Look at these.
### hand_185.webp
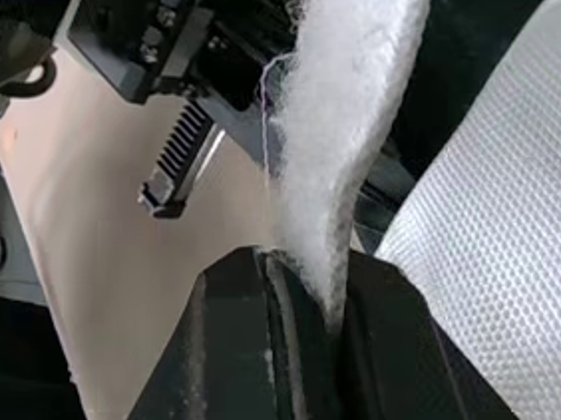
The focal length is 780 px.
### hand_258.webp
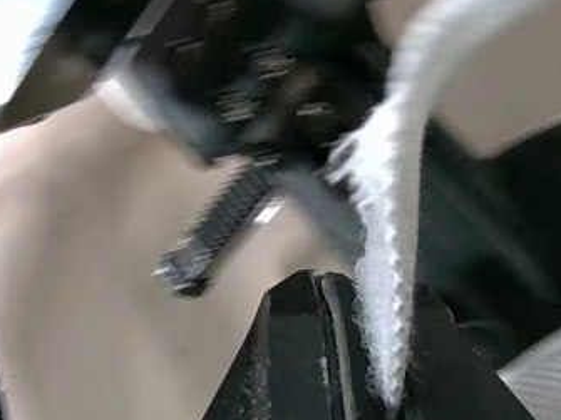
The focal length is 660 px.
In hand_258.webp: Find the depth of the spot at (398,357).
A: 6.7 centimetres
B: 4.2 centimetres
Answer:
A
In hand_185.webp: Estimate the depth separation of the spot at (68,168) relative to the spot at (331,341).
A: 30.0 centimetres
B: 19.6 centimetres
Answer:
A
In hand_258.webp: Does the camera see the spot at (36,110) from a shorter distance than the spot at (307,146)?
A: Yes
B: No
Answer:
A
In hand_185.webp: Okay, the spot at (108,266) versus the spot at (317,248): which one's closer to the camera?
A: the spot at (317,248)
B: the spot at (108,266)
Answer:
A
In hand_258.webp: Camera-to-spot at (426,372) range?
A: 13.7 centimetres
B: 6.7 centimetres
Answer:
B
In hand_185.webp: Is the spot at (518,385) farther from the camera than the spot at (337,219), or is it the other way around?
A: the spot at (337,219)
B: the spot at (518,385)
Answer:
B
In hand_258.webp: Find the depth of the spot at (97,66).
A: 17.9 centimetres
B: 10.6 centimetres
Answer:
B
